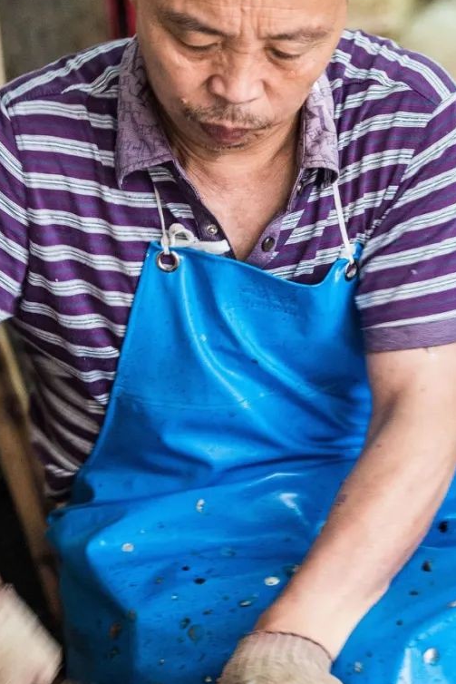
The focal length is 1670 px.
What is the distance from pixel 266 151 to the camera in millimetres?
2671

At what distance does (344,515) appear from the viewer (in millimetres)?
2513

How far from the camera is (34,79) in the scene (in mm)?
2792

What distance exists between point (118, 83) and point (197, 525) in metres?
0.73

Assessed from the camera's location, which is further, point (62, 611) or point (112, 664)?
point (62, 611)

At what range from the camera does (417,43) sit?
5830 mm

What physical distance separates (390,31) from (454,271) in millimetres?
3367

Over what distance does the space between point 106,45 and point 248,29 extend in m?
0.49

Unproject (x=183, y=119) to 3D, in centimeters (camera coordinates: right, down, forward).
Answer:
(-7, -34, 257)

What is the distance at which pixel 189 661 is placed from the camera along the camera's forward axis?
96.1 inches

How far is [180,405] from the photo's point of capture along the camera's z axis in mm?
2724

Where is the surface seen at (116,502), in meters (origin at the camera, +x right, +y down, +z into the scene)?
(-0.19, 0.27, 2.79)

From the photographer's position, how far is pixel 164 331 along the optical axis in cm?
270

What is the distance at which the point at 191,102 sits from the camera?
8.23 feet

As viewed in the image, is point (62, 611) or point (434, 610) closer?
point (434, 610)

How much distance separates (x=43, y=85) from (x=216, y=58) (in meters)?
0.41

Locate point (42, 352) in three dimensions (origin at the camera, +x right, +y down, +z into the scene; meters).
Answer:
(-0.32, 0.02, 2.83)

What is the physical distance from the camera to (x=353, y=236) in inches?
107

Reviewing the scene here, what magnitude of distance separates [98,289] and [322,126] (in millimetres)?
439

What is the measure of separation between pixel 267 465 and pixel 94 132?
2.01ft

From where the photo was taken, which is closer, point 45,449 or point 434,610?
point 434,610
